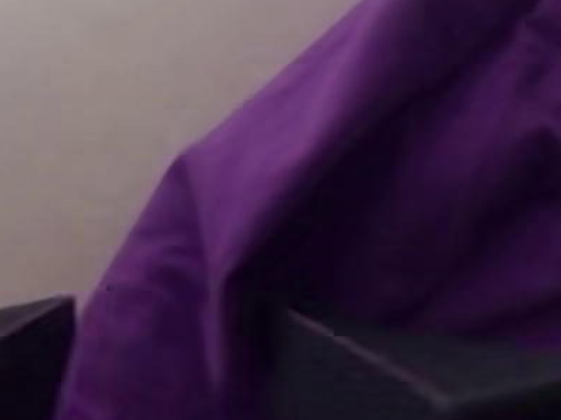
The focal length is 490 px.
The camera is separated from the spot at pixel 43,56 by 20.5 cm.
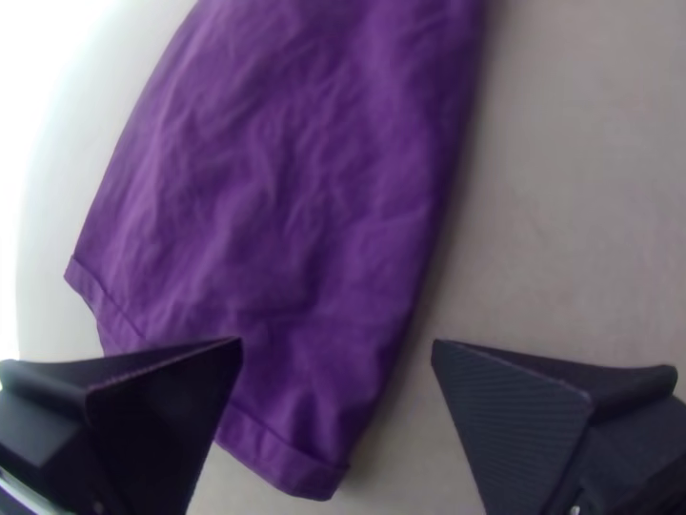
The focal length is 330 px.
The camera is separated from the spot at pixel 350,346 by 12.2 cm.
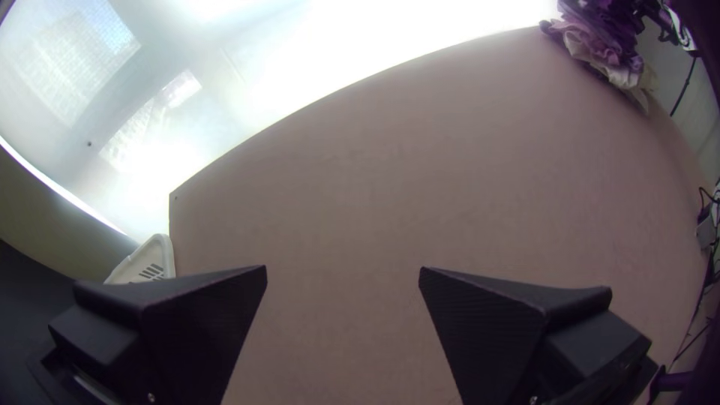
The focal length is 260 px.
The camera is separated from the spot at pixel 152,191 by 59.1 cm.
